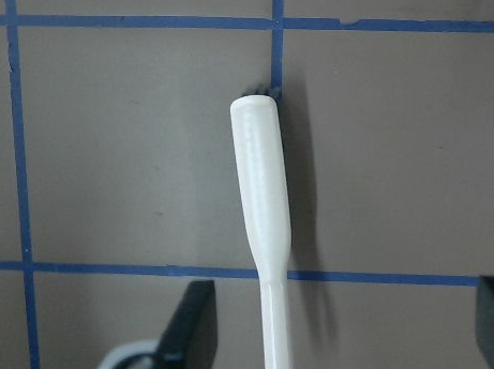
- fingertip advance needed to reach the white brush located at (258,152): 0.239 metres
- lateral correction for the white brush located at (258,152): Left
